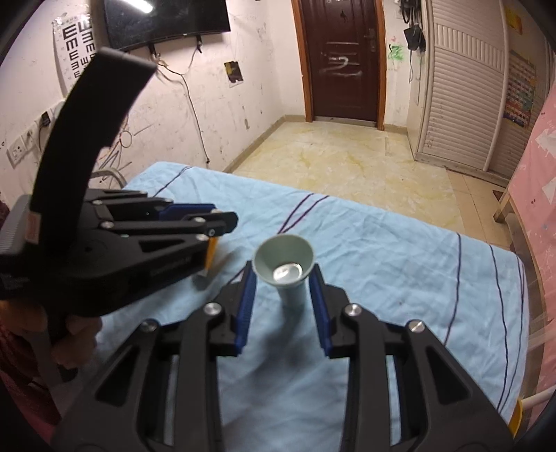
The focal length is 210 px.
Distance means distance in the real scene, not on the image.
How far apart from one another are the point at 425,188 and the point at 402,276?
59.93 inches

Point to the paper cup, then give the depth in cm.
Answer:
[284,266], 12.9 cm

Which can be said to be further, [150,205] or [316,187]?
[316,187]

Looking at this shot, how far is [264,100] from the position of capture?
6.333ft

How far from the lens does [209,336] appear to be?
2.55 inches

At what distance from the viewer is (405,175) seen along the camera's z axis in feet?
4.681

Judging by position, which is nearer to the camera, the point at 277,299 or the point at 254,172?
the point at 277,299

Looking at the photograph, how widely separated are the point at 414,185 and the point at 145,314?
64.85 inches

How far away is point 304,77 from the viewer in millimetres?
1938

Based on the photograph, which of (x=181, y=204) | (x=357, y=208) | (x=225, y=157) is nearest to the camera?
(x=181, y=204)

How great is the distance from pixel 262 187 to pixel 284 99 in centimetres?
240.7

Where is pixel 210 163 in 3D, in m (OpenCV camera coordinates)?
(-0.512, -0.397, 1.442)

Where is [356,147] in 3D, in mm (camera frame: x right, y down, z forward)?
(674, -649, 1780)

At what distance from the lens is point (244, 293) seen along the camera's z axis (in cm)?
9.0

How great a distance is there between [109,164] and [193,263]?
1.039 meters

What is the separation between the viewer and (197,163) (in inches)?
51.91

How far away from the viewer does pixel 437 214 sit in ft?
3.667

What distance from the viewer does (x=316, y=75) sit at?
1927 mm
